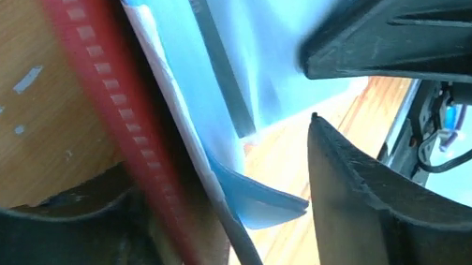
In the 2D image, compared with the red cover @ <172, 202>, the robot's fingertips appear higher.
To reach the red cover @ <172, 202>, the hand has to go left.
